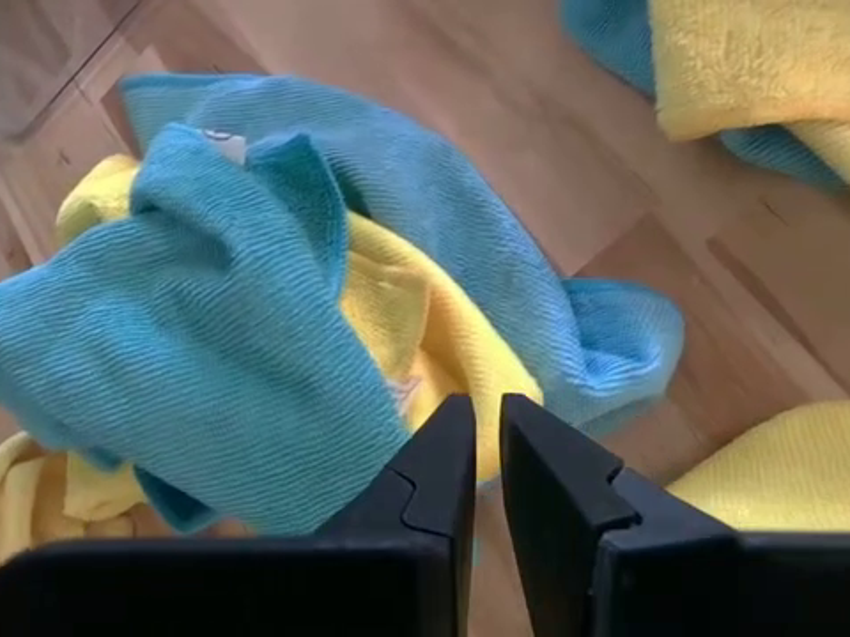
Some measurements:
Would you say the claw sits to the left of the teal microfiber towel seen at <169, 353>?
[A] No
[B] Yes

A

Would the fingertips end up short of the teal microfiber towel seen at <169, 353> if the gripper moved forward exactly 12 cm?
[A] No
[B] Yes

A

